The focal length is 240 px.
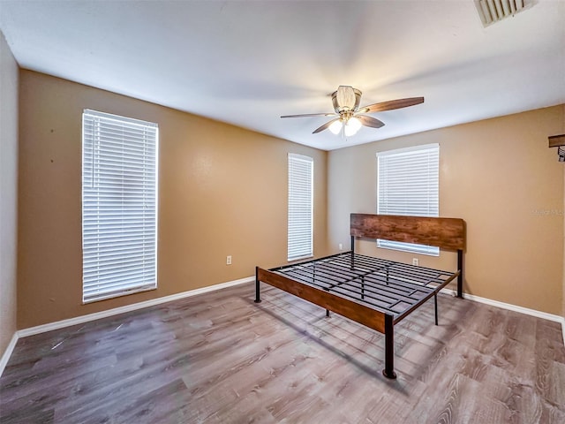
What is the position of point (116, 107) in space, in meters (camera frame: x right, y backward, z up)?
(-1.81, -2.59, 1.14)

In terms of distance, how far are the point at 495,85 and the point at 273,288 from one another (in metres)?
3.36

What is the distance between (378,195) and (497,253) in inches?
69.6

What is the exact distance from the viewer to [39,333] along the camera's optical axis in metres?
2.20

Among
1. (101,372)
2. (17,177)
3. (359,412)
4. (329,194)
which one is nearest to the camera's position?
(359,412)

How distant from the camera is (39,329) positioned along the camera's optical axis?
7.25ft

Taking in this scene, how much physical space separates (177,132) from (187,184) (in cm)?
66

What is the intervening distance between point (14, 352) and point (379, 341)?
3059 mm

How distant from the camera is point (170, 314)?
2.66 m

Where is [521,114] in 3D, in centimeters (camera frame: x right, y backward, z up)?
(282, -281, 115)

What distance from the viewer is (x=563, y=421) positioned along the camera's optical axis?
4.50 feet

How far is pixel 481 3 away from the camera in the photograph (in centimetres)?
134

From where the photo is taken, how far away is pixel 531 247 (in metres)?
2.76

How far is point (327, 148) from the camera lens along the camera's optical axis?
484 centimetres

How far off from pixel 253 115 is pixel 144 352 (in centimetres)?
280

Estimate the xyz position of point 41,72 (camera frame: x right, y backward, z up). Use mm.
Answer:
(-2212, -2188, 1278)

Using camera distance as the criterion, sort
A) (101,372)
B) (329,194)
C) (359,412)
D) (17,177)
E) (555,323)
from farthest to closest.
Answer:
(329,194) > (555,323) > (17,177) > (101,372) > (359,412)

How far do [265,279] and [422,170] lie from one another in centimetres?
288

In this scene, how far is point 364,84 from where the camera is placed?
224 centimetres

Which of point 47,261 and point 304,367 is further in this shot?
point 47,261

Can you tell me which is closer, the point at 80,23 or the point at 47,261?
the point at 80,23

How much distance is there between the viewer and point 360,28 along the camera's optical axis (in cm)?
157

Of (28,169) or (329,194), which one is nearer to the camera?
(28,169)
